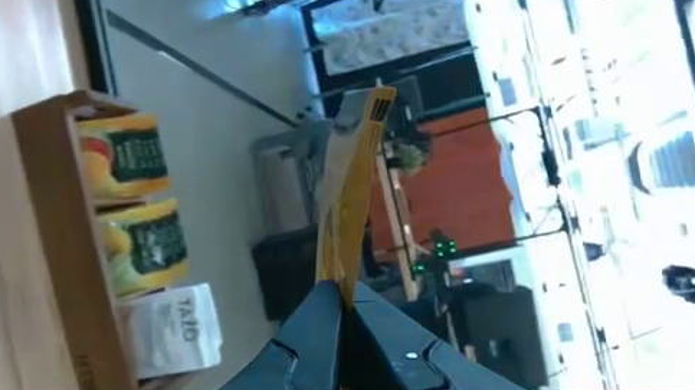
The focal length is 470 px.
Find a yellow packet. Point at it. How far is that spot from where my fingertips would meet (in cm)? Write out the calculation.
Where the fingertips would meet: pixel (349, 304), depth ≈ 10.9 cm
Yellow packet: pixel (141, 229), depth ≈ 38.8 cm
Ahead = object depth − fingertip depth = 38.8 − 10.9 = 27.9 cm
Right of the fingertips ≈ -14.5 cm
Down from the fingertips ≈ -1.4 cm
Distance = √(ahead² + right² + down²) = √(27.9² + (-14.5)² + (-1.4)²) = 31.5 cm
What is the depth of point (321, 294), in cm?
9.6
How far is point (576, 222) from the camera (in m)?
3.462
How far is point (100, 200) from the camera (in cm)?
37.1
